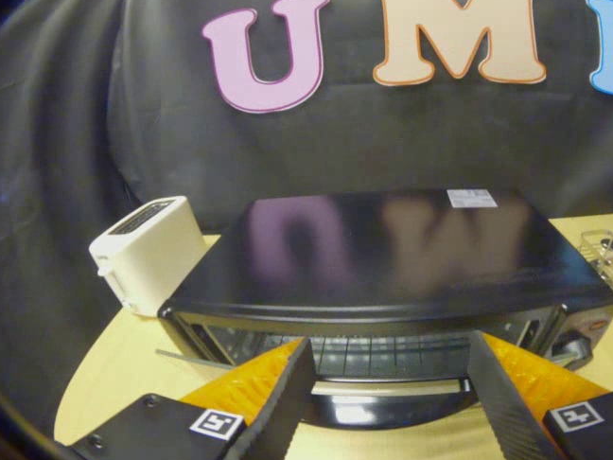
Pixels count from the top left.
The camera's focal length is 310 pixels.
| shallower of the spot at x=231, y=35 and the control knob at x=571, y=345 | the control knob at x=571, y=345 |
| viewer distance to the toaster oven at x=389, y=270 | 206 mm |
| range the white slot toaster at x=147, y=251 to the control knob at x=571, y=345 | 557 mm |
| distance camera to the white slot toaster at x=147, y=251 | 469 mm |
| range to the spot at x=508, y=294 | 155 mm |
